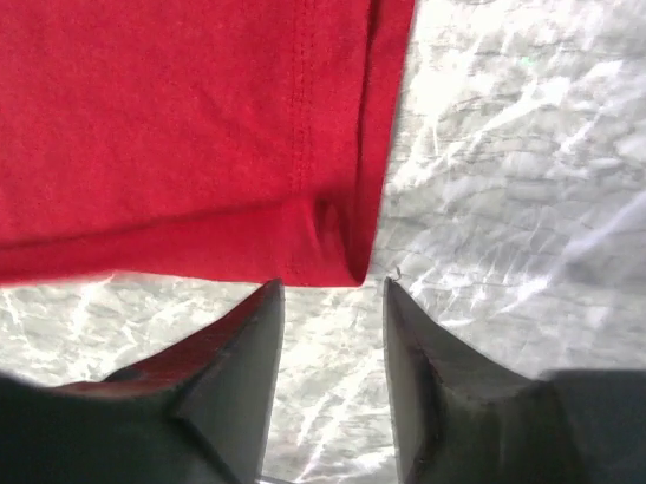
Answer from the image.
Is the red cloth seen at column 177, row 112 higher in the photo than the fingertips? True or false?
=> true
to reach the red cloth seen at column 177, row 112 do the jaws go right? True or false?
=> false
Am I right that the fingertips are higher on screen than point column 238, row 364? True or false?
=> true
